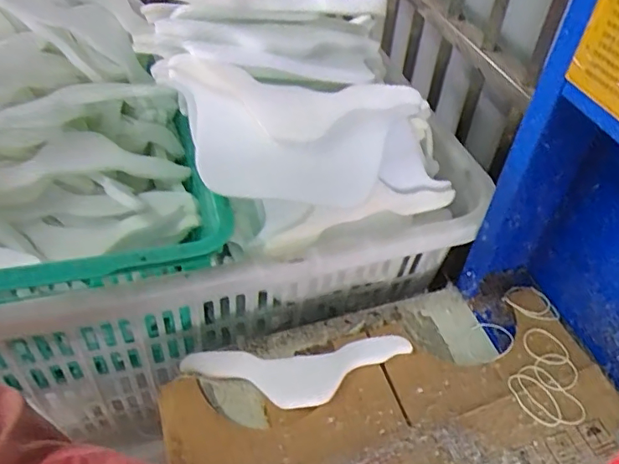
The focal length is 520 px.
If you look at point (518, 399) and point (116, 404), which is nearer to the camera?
point (518, 399)

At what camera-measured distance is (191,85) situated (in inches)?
20.93

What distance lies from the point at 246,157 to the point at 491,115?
419mm

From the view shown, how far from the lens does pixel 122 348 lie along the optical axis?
2.018 ft

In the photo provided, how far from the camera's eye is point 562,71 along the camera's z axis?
0.44 m

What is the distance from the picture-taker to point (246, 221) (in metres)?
0.71

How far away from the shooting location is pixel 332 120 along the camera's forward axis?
21.67 inches

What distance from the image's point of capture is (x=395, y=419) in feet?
1.81

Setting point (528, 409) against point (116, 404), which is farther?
point (116, 404)

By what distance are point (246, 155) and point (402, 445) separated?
1.137 feet

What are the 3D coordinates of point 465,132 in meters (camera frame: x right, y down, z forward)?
(0.257, -0.164, 0.855)

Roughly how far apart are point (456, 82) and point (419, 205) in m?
0.36

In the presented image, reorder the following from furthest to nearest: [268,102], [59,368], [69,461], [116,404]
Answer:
[116,404], [59,368], [268,102], [69,461]

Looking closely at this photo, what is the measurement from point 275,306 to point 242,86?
27.3 centimetres

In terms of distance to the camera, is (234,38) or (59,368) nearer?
(234,38)

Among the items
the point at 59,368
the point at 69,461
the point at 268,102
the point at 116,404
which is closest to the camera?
the point at 69,461

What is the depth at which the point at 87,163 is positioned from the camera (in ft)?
2.17

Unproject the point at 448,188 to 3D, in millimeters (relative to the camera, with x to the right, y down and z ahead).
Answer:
(173, -55, 644)

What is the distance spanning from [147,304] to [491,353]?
15.47 inches

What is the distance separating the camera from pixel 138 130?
76.0cm

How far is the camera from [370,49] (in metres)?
0.63

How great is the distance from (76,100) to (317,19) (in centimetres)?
31.8

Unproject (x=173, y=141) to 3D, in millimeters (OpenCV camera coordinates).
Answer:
(-190, -127, 749)
